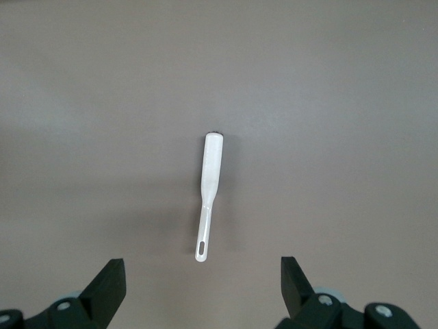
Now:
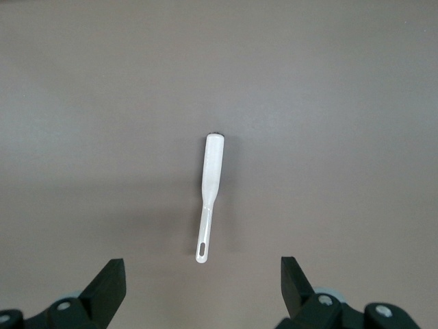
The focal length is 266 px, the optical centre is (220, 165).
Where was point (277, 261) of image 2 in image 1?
[277, 261]
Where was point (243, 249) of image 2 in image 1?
[242, 248]
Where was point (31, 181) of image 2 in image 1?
[31, 181]
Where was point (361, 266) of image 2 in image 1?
[360, 264]
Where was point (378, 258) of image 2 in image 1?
[378, 256]
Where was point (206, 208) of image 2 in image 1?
[205, 206]
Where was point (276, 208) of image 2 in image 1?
[275, 207]
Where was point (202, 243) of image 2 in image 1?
[202, 242]
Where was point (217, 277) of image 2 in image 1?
[216, 276]
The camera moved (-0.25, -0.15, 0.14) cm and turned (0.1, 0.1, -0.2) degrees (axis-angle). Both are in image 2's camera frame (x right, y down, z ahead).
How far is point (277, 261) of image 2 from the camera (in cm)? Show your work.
Match in image 1: (277, 261)
Lens distortion: small
Without the rotation = (277, 261) rotated by (-0.1, -0.1, 0.2) degrees = (276, 262)
Shift in x = 276 - 277 = -1 px, too small to triangulate
Depth ≈ 64.1 cm
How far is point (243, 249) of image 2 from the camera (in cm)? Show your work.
Match in image 1: (242, 248)
Lens distortion: small
Without the rotation = (242, 248) rotated by (-0.1, -0.1, 0.2) degrees = (241, 249)
Shift in x = 241 - 243 = -2 px, too small to triangulate
Depth ≈ 64.0 cm
